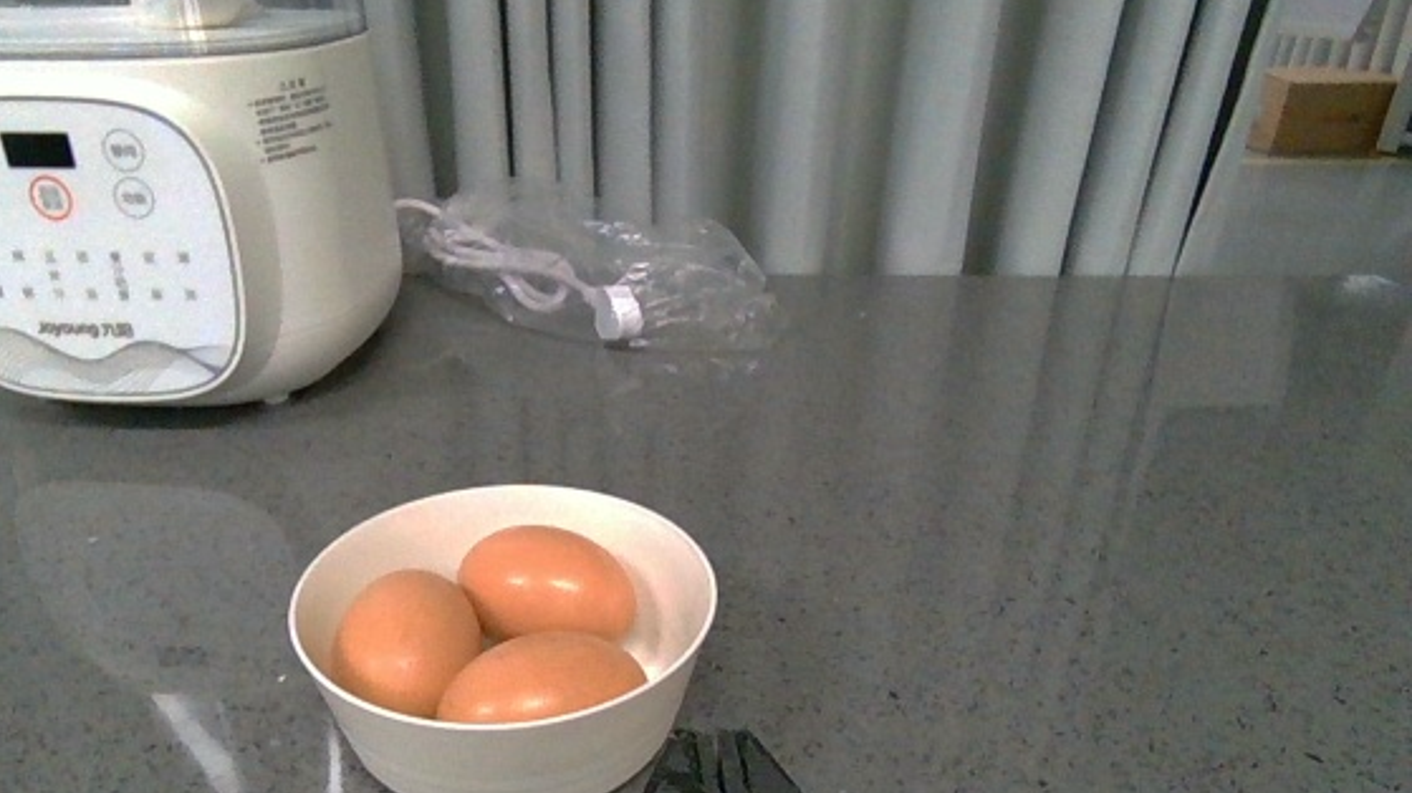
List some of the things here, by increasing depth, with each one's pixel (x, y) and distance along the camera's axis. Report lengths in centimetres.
brown egg: [524, 678], 25.2 cm
brown egg: [402, 640], 27.2 cm
brown egg: [519, 582], 30.0 cm
white power cord: [539, 281], 61.2 cm
clear plastic bag: [536, 253], 62.2 cm

